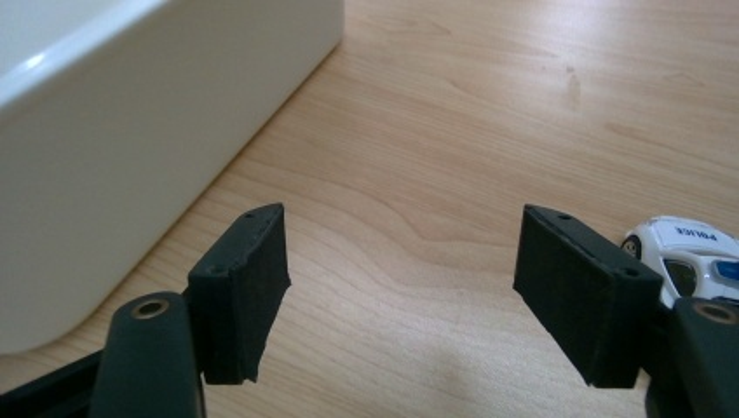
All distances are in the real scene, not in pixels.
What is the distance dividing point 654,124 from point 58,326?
30.2 centimetres

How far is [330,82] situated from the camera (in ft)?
0.78

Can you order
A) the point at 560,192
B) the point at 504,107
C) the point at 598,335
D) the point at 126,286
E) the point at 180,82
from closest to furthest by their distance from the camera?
1. the point at 598,335
2. the point at 180,82
3. the point at 126,286
4. the point at 560,192
5. the point at 504,107

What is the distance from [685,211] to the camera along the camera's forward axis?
0.589 feet

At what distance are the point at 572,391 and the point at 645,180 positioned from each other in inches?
4.57

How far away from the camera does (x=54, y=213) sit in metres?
0.12

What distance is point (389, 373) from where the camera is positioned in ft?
0.47

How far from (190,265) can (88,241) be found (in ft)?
0.14

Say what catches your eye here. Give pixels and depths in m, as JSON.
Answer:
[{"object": "small white toy police car", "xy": [689, 256], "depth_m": 0.134}]

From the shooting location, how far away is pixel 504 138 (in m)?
0.21

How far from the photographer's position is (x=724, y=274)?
4.85 inches

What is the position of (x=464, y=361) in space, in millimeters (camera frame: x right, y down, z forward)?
(37, 59, 146)

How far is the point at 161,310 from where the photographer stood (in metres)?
0.07

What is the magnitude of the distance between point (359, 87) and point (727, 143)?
0.20 metres

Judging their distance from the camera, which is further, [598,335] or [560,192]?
[560,192]

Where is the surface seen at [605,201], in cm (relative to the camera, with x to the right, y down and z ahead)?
(11.6, -0.4, 18.4)

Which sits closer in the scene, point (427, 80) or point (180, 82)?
point (180, 82)

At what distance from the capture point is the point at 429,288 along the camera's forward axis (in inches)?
6.40
